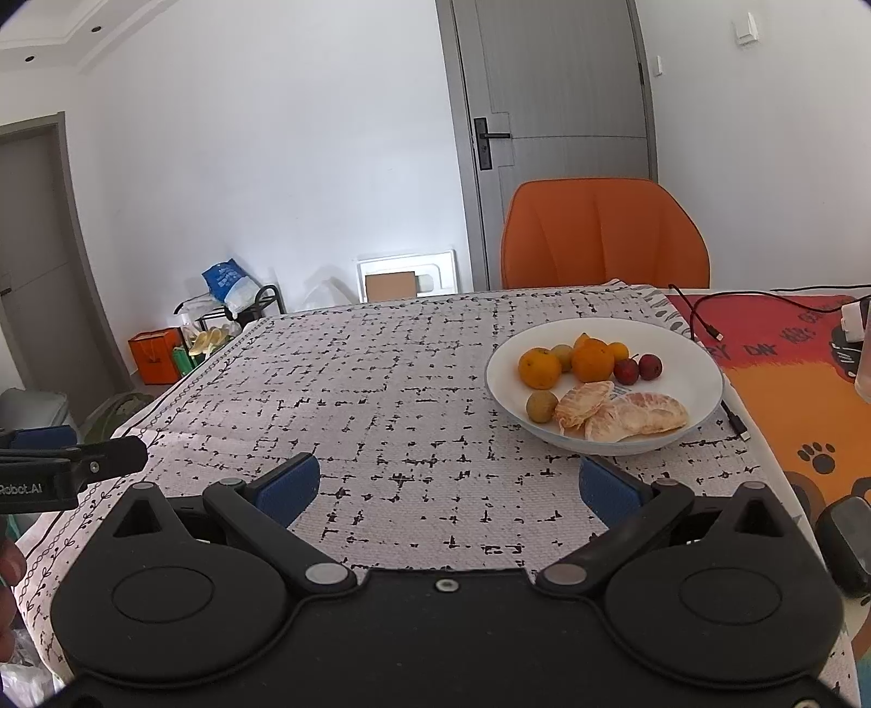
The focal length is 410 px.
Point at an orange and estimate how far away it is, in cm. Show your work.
Position in the image: (539, 370)
Edge pixels: (521, 356), (556, 382)
Apparent size = √((556 - 521)² + (382 - 356)²) = 44 px
True size ≈ 3.9 cm
Depth = focal length × true size / apparent size = 410 × 3.9 / 44 = 36.3 cm
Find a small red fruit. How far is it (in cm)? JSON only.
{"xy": [648, 365], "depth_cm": 34.5}
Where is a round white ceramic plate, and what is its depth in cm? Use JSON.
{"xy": [691, 377], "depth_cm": 31.9}
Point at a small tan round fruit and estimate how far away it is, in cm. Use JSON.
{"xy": [543, 402], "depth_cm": 31.5}
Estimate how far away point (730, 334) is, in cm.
43.1
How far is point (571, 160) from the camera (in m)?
1.552
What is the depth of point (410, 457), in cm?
31.7
